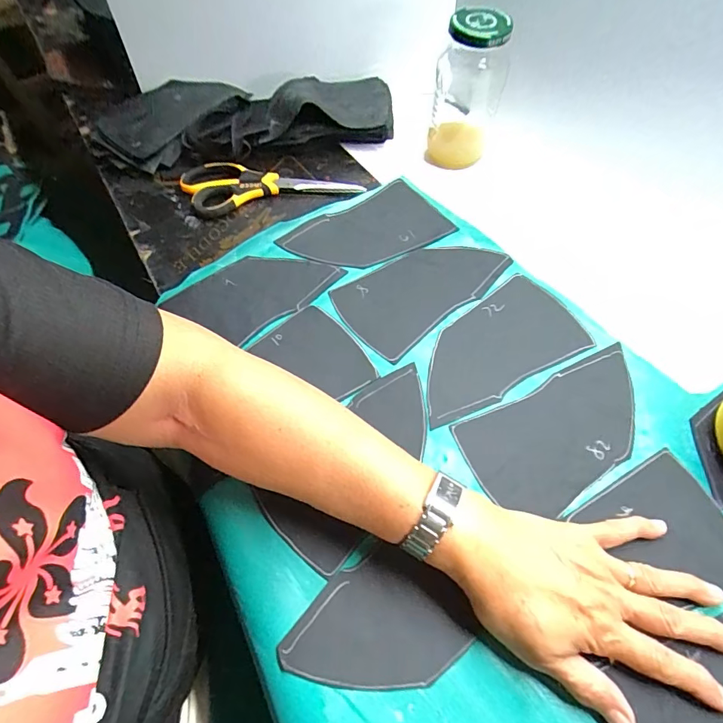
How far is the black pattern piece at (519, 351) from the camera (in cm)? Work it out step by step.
Endpoints: (429, 421), (584, 329)
Physical size ≈ 16.1 cm
Apparent size = √((584 - 429)² + (421 - 329)²) = 180 px
Focal length ≈ 440 px
Depth = focal length × physical size / apparent size = 440 × 16.1 / 180 = 39.4 cm
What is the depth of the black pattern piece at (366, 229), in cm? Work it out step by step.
Endpoints: (276, 242), (455, 227)
Physical size ≈ 19.0 cm
Apparent size = √((455 - 276)² + (242 - 227)²) = 180 px
Depth = focal length × physical size / apparent size = 440 × 19.0 / 180 = 46.4 cm
